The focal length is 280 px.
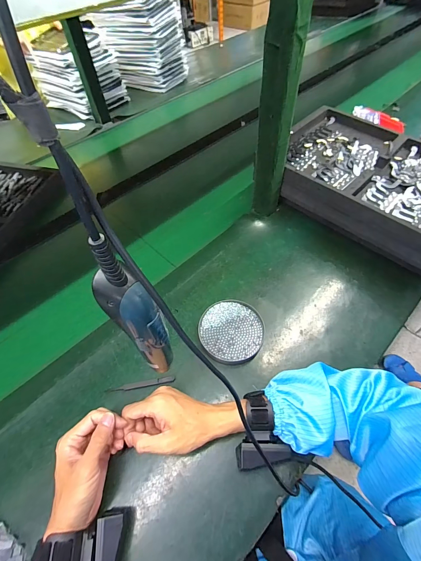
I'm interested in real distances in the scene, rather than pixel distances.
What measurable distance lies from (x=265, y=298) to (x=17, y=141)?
1.082 m

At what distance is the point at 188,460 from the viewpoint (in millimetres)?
377

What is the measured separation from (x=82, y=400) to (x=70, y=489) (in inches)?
5.49

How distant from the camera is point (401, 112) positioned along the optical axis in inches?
41.07

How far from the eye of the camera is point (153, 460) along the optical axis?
37.5cm

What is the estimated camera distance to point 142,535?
331 mm

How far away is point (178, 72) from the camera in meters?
1.166

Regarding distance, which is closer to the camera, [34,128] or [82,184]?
[34,128]

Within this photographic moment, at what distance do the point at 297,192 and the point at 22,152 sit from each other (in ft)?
3.171

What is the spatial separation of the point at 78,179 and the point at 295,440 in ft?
1.243

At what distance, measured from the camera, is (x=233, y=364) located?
0.455m

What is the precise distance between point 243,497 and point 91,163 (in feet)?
3.484

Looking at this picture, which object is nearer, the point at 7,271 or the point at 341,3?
the point at 7,271

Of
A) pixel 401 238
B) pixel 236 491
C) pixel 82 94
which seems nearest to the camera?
pixel 236 491

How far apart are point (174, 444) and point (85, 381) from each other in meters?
0.190

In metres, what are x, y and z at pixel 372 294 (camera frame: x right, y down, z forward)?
(0.314, 0.027, 0.541)

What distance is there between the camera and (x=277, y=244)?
0.611 m

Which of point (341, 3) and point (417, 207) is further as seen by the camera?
point (341, 3)

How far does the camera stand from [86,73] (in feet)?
2.748

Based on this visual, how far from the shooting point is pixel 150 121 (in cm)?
111.0

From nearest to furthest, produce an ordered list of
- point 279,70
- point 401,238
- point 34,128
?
1. point 34,128
2. point 279,70
3. point 401,238

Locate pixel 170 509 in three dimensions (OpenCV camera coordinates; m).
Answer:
(-0.049, 0.284, 0.348)

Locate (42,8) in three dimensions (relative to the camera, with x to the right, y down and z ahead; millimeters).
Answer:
(-139, -226, 233)
